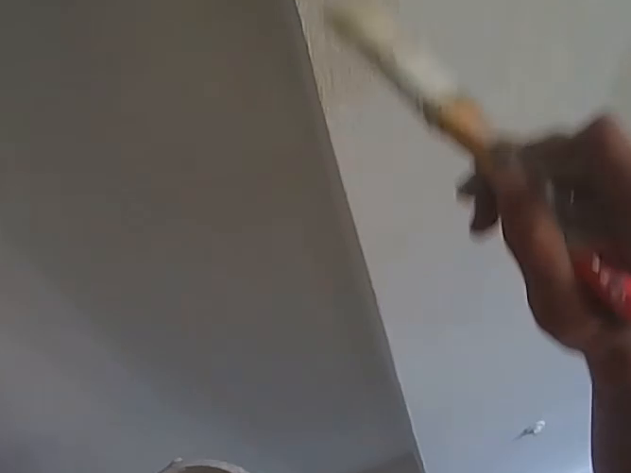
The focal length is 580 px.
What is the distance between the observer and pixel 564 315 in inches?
7.47

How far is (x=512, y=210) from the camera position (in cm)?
18.8

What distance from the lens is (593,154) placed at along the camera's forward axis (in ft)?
0.560

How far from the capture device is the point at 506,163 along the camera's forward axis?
0.631 ft

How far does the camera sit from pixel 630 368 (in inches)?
8.91
